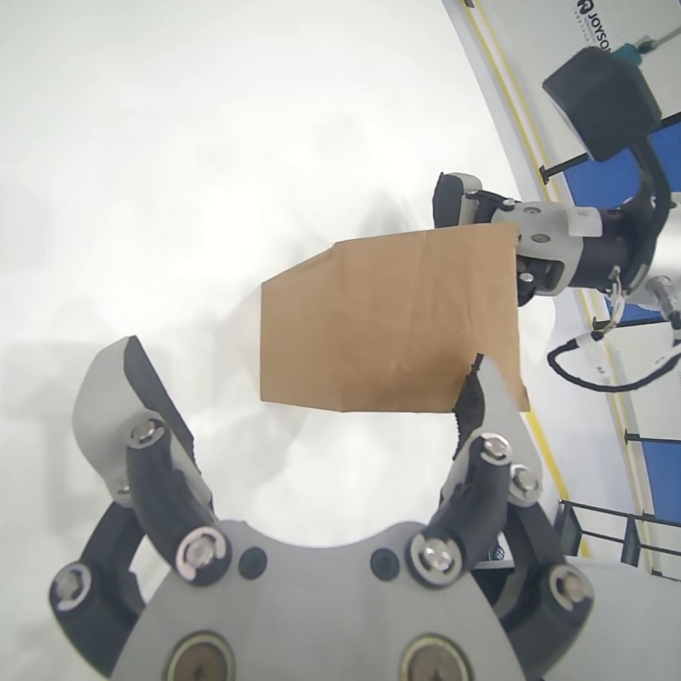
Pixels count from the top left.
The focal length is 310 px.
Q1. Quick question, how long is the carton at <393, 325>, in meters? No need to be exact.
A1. 0.13 m

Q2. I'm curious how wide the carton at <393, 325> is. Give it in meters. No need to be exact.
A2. 0.07 m

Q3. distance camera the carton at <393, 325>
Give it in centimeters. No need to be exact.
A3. 13 cm

